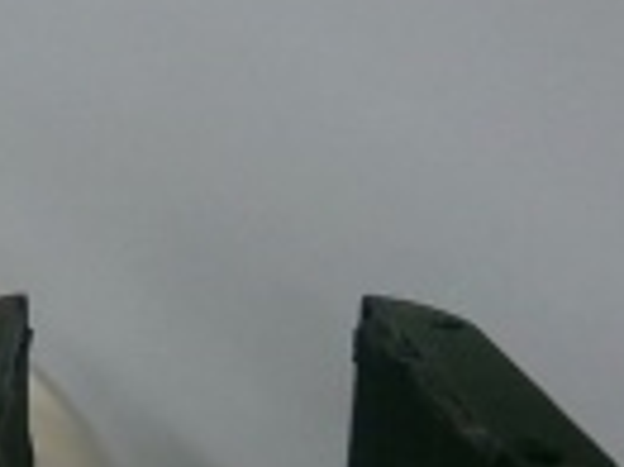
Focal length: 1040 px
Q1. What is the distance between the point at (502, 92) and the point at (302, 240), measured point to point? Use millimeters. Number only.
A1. 42

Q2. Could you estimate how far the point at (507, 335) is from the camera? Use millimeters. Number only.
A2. 144

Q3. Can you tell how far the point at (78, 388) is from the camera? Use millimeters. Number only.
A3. 132

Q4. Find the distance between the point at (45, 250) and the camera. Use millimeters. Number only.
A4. 143

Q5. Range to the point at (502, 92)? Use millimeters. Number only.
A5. 168

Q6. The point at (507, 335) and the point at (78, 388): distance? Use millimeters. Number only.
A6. 57

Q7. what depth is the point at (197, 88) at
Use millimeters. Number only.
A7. 162

